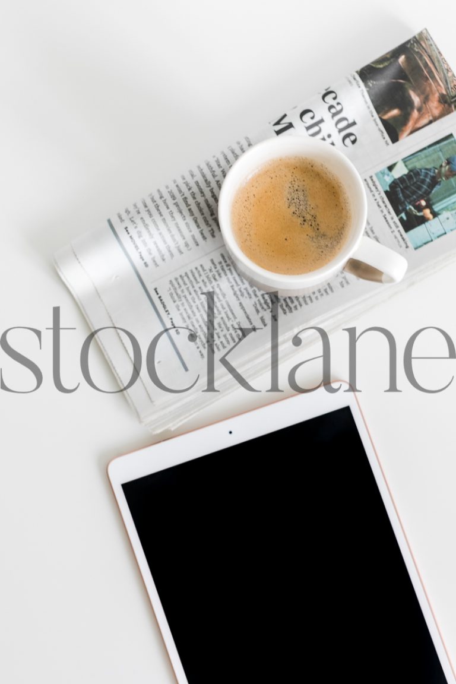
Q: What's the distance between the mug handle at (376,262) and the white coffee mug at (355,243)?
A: 1.7 cm
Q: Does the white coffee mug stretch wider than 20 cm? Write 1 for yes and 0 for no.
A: 0
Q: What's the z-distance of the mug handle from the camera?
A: 56.6 cm
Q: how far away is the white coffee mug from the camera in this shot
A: 56.4 cm
